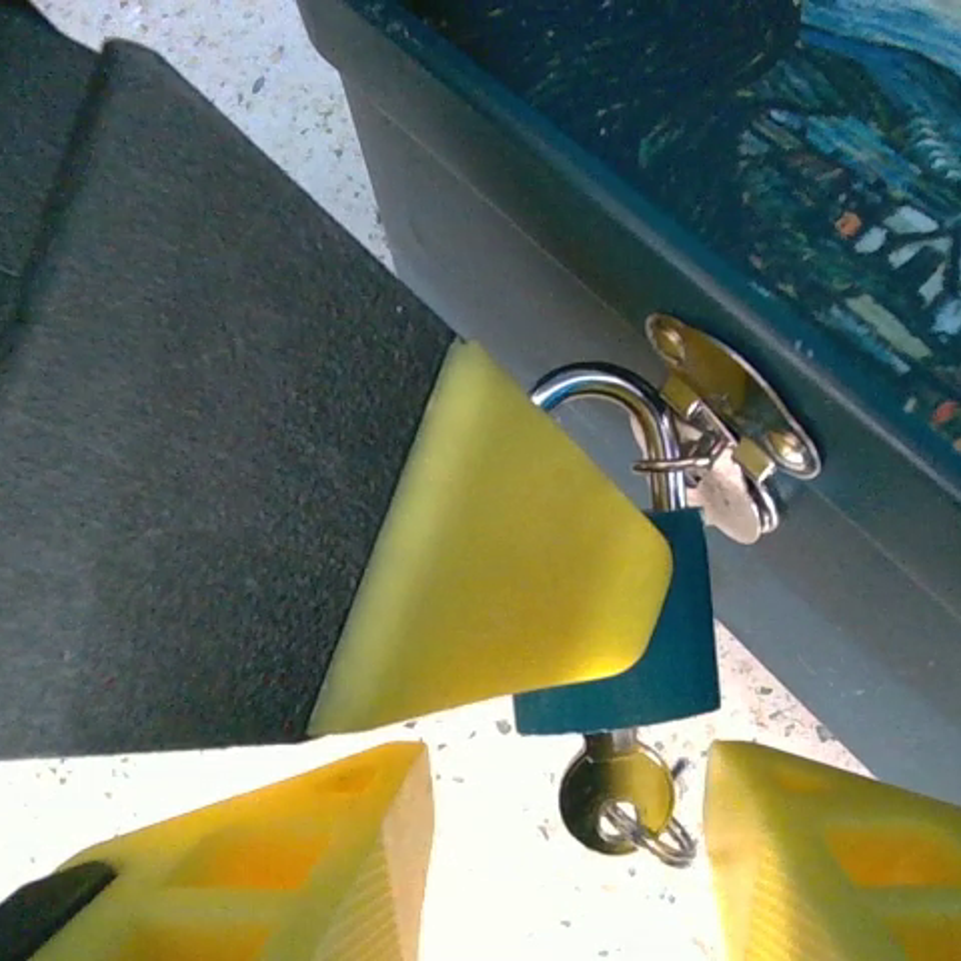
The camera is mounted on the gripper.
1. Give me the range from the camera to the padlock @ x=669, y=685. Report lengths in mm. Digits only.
91
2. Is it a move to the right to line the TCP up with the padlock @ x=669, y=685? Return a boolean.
True
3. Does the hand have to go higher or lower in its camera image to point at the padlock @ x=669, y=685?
up
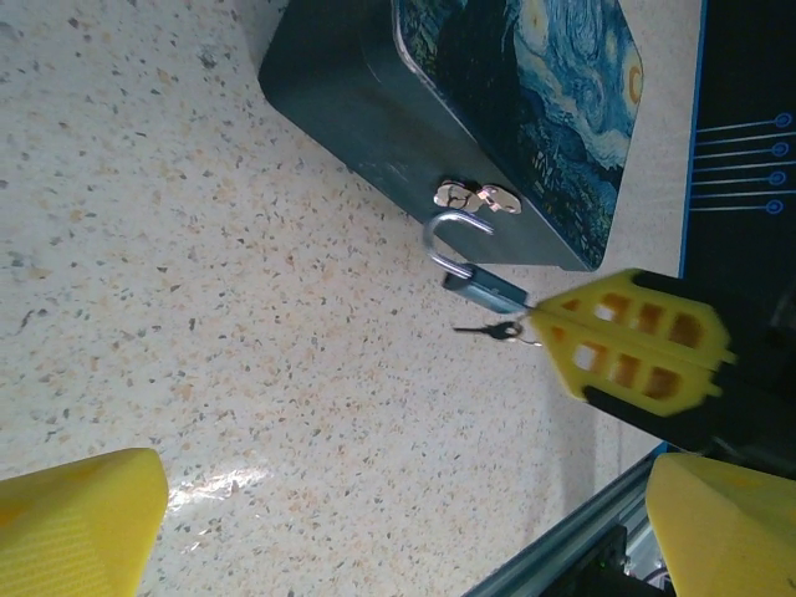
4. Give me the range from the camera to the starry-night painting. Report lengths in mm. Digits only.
188
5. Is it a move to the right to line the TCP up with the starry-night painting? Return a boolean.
True
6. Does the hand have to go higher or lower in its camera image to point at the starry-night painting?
up
